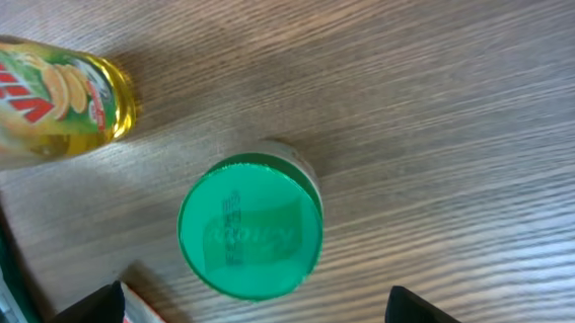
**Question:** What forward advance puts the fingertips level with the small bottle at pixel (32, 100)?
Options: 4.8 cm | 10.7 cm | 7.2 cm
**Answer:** 7.2 cm

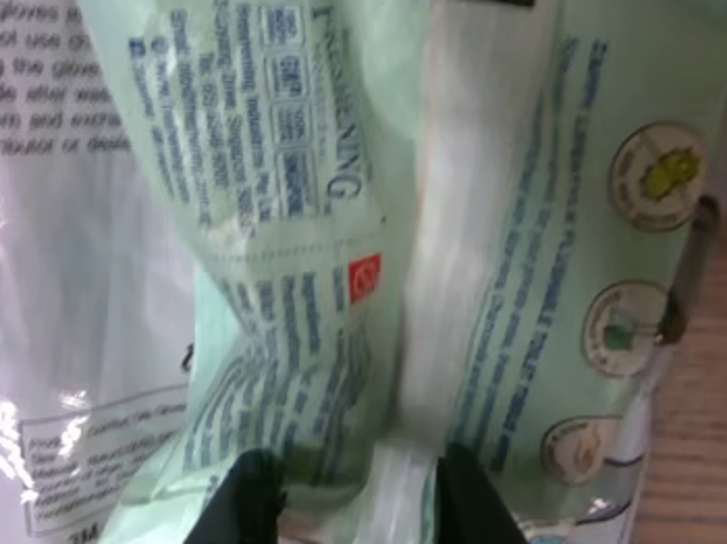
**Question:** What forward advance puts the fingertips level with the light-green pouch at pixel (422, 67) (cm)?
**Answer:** 0.6 cm

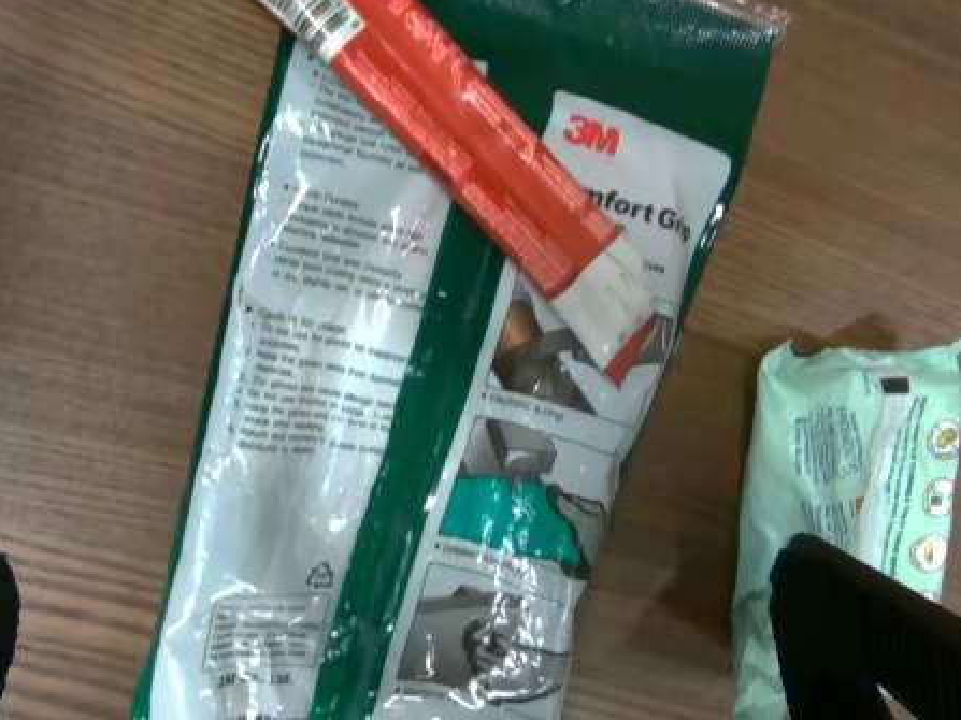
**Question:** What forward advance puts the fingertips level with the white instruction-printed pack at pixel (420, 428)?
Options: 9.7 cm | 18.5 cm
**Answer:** 9.7 cm

